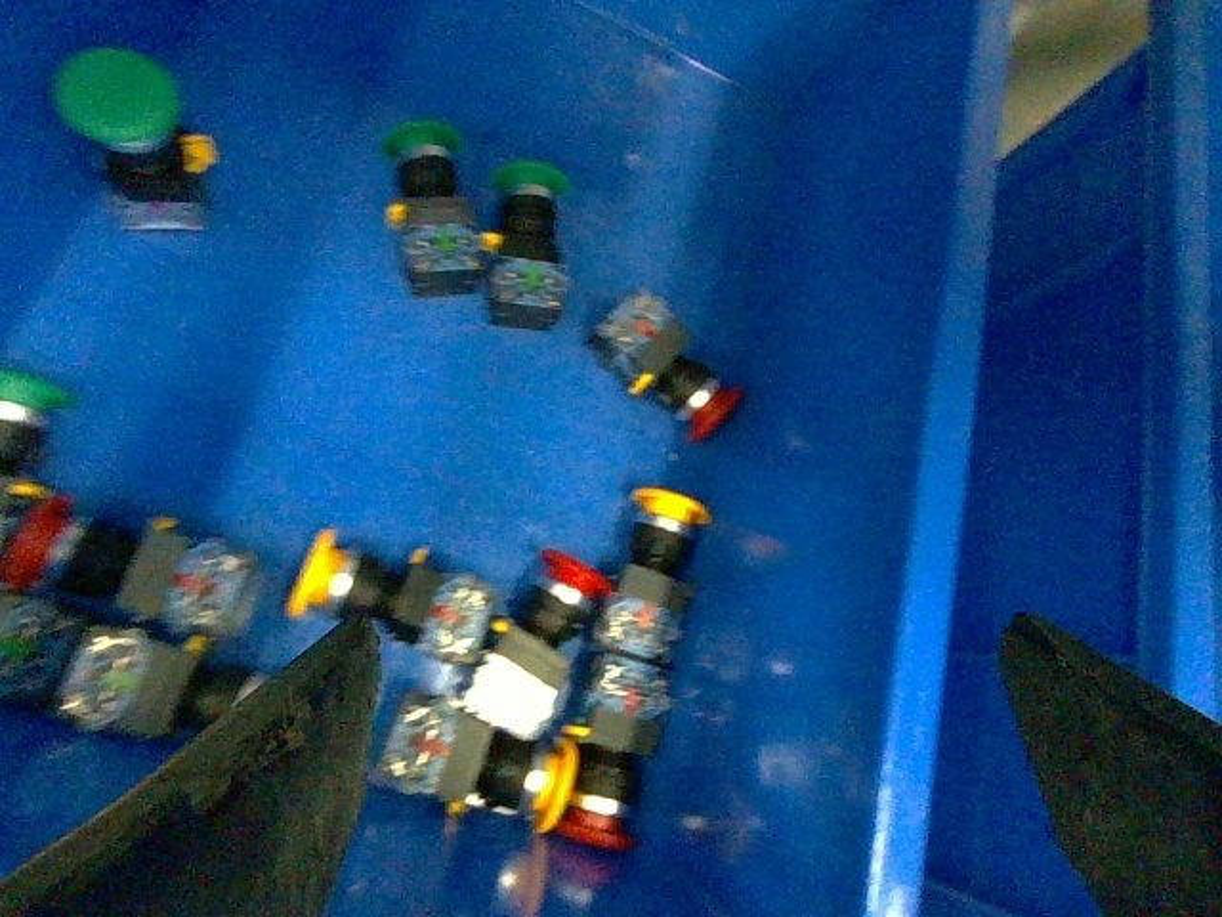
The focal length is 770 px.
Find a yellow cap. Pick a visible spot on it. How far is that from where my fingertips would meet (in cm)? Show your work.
Where the fingertips would meet: at (677, 630), depth ≈ 10.2 cm
Yellow cap: at (669, 505), depth ≈ 35.1 cm
Ahead = object depth - fingertip depth = 35.1 - 10.2 = 24.9 cm
Right of the fingertips ≈ 1.8 cm
Down from the fingertips ≈ -0.5 cm
Total distance = sqrt(ahead^2 + right^2 + down^2) = sqrt(24.9^2 + 1.8^2 + (-0.5)^2) = 25.0 cm
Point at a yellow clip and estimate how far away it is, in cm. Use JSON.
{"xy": [201, 153], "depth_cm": 31.3}
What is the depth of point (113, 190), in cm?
31.3
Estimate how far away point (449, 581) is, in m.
0.31
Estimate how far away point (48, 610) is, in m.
0.26
